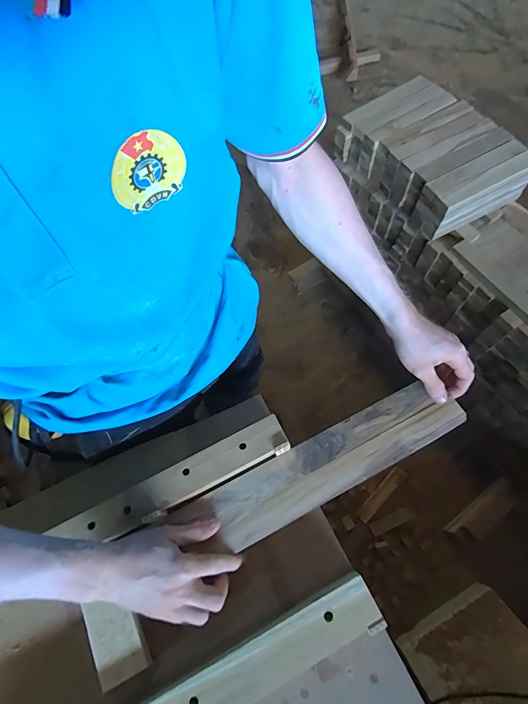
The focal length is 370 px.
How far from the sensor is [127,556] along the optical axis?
1.255 ft

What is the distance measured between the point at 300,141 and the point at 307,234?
11.7cm

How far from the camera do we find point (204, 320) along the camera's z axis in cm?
43.9

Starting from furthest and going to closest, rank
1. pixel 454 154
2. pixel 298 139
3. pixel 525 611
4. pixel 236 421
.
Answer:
pixel 525 611 → pixel 454 154 → pixel 236 421 → pixel 298 139

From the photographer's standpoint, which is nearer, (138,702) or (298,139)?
(298,139)

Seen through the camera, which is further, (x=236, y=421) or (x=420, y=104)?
(x=420, y=104)

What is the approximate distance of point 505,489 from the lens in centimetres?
105.3

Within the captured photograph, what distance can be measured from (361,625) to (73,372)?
1.269 feet

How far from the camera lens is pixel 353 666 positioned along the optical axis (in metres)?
0.402

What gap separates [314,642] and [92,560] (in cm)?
23.7

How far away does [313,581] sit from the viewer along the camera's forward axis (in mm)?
429

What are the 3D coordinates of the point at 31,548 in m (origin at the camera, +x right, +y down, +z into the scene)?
(-0.213, 0.181, 0.336)

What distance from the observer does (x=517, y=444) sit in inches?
38.51

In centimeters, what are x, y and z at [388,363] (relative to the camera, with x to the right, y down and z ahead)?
(46.1, 4.3, 135.9)

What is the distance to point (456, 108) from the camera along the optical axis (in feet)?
2.876

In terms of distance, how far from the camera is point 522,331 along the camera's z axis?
77.4cm

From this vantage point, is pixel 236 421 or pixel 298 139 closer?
pixel 298 139

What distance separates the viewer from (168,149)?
0.722 ft

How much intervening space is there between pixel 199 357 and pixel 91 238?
244 mm

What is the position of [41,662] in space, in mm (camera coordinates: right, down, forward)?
(-252, 352, 415)

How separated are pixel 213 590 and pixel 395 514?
954mm

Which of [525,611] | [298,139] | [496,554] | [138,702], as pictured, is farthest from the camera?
[496,554]

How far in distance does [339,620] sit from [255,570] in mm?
107
